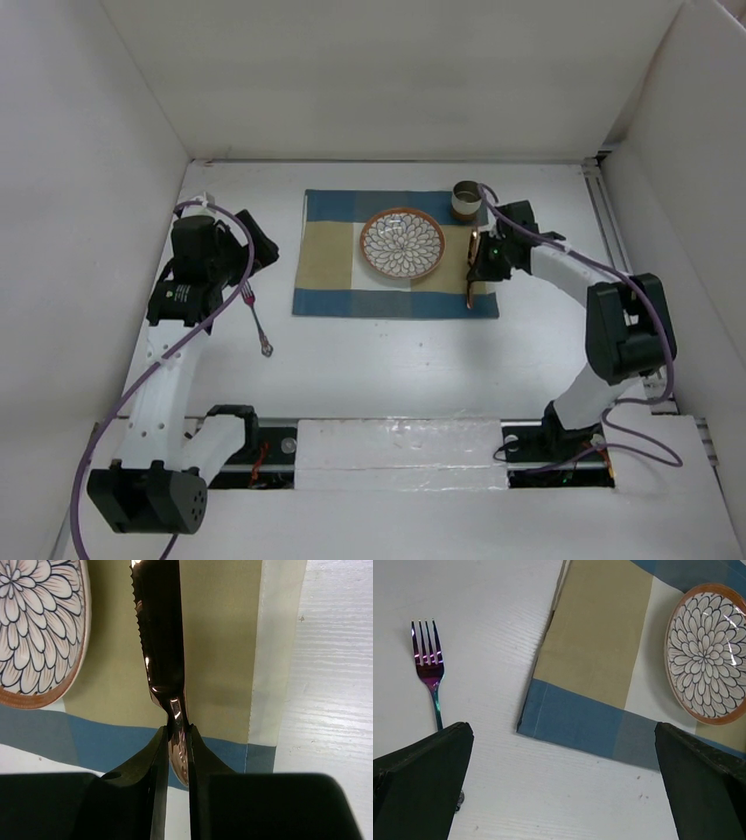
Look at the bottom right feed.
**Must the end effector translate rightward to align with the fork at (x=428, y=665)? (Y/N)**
N

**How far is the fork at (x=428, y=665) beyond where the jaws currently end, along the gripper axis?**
about 14.0 centimeters

